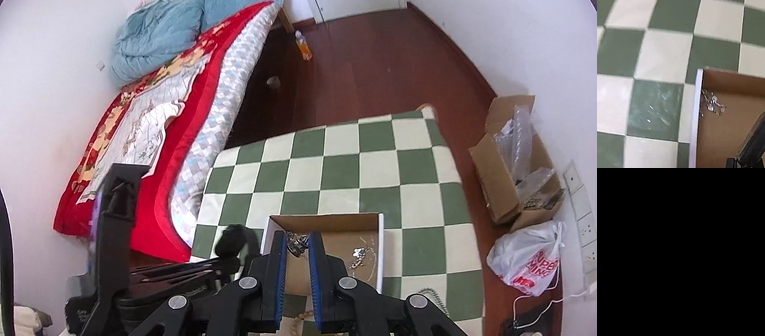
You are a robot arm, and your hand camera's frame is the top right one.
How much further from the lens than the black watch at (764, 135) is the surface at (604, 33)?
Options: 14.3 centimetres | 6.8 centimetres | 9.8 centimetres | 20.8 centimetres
20.8 centimetres

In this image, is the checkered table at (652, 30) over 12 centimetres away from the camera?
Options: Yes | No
Yes

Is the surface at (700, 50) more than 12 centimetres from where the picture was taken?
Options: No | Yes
Yes

